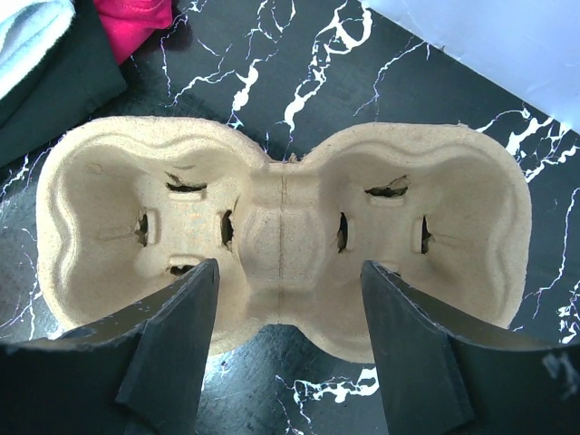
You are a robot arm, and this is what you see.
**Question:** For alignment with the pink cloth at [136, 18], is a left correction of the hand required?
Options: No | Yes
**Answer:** Yes

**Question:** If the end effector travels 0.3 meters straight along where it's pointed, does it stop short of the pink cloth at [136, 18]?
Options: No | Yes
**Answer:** No

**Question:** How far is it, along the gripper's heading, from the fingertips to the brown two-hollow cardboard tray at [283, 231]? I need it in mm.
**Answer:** 13 millimeters

